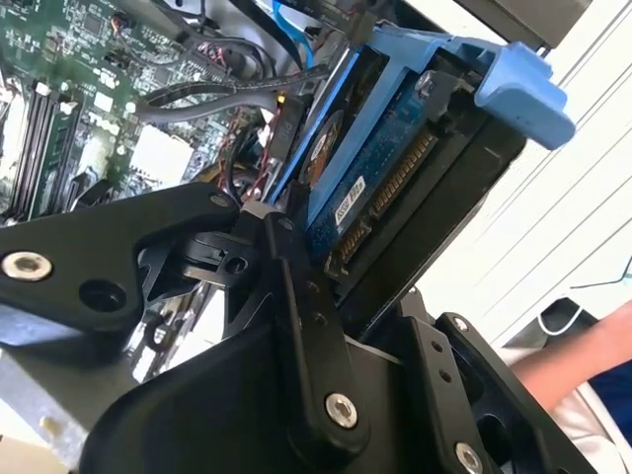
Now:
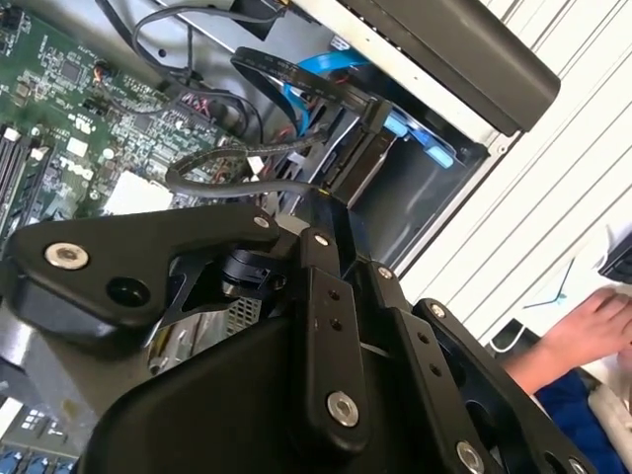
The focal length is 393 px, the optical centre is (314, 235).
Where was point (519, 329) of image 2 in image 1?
[575, 310]
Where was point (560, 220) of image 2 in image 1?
[621, 182]
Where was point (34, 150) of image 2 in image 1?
[62, 104]
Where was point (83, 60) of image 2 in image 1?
[103, 12]
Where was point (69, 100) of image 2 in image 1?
[93, 54]
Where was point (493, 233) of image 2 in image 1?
[538, 196]
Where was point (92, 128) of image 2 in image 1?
[116, 83]
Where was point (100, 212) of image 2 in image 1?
[126, 168]
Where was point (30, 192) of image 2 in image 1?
[63, 146]
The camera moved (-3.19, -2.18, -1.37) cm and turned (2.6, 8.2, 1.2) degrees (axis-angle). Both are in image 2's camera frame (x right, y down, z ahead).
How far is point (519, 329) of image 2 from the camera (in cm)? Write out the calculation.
Match in image 1: (575, 310)
Lens distortion: small
With the camera's turn undone = (575, 310) rotated by (-2.6, -8.2, -1.2) degrees = (504, 317)
Shift in x = 504 - 519 = -15 px
Pixels from centre = 504 - 314 = 190 px
Depth = (focal length × move right - pixels from centre × move ahead) / shift = (393 × (-3.19) - 190 × (-1.37)) / (-15) = (-1253.67 - (-260.3)) / (-15) = -993.37 / (-15) = 66.2 cm
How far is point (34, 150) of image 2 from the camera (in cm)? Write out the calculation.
Match in image 1: (62, 104)
Lens distortion: small
With the camera's turn undone = (62, 104) rotated by (-2.6, -8.2, -1.2) degrees = (-24, 116)
Shift in x = -24 - 34 = -58 px
Pixels from centre = -24 - 314 = -338 px
Depth = (focal length × move right - pixels from centre × move ahead) / shift = (393 × (-3.19) - (-338) × (-1.37)) / (-58) = (-1253.67 - 463.06) / (-58) = -1716.73 / (-58) = 29.6 cm
